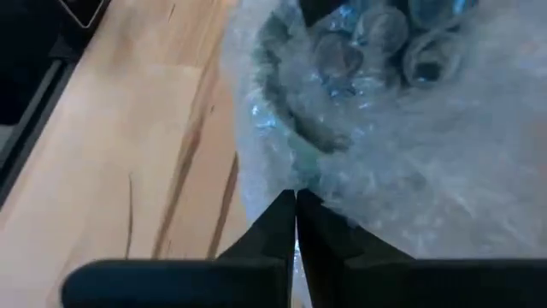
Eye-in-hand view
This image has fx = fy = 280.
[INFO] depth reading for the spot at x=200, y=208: 0.173 metres
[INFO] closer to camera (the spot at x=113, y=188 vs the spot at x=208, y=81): the spot at x=113, y=188
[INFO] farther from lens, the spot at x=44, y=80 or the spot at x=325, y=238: the spot at x=44, y=80
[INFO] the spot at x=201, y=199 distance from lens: 0.175 metres
